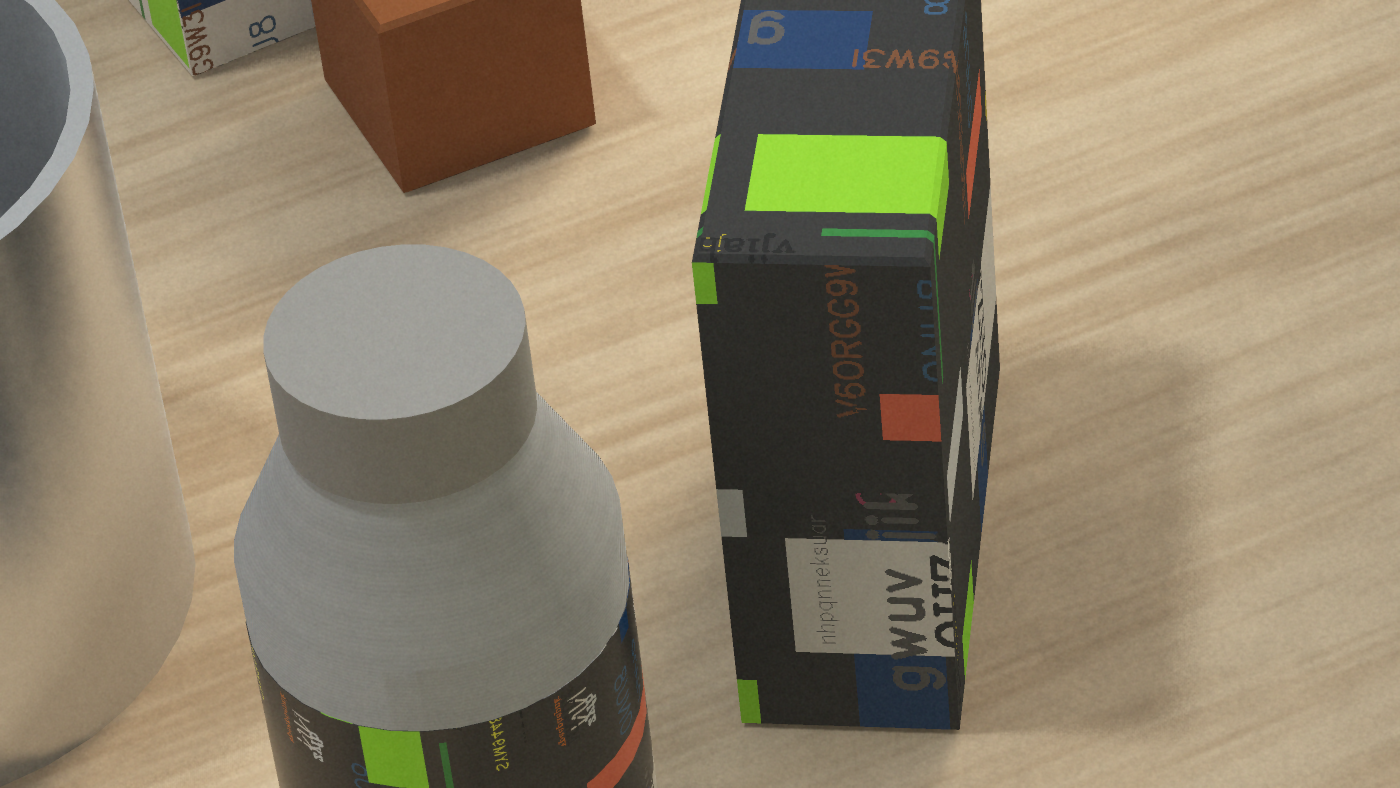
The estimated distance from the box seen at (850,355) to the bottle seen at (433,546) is 0.07 metres.
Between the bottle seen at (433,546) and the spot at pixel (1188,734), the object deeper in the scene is the spot at pixel (1188,734).
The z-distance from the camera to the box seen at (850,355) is 0.58 metres.
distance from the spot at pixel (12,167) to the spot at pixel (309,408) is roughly 0.13 metres
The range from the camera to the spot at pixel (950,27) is 0.60 metres.
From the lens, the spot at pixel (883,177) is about 0.58 metres away.
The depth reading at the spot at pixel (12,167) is 0.65 metres.
